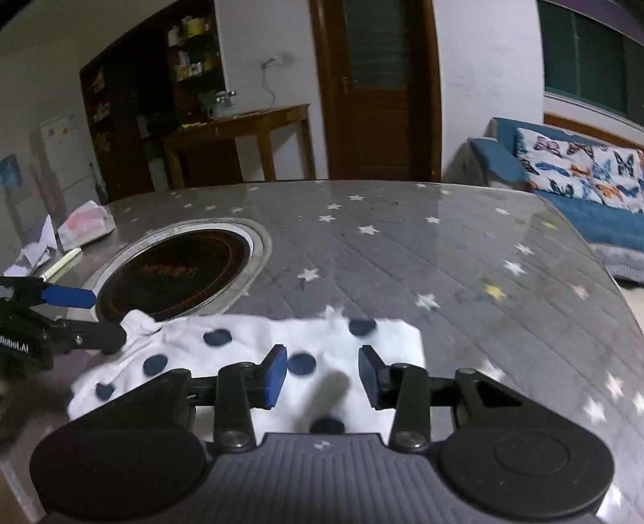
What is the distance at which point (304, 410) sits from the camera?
0.555ft

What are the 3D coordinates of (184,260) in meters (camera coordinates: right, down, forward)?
(-0.201, -0.027, 0.400)

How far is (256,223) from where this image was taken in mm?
461

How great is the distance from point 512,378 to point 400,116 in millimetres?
2382

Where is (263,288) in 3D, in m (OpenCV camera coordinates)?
(-0.065, 0.010, 0.319)

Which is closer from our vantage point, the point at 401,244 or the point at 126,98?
the point at 401,244

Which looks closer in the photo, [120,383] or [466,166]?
[120,383]

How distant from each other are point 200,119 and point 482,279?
113.74 inches

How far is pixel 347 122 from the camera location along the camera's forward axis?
220.9cm

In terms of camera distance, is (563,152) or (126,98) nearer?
(563,152)

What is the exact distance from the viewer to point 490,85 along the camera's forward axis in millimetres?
1505

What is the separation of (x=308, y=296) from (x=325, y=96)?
217.6 cm

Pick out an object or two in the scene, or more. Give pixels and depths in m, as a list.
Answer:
- plastic bag (85, 226): 0.473 m

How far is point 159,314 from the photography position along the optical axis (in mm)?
306

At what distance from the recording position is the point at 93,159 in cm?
281.4

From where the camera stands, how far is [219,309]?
0.990 feet

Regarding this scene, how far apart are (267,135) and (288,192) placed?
1171 millimetres

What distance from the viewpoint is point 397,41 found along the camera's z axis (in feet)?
5.61
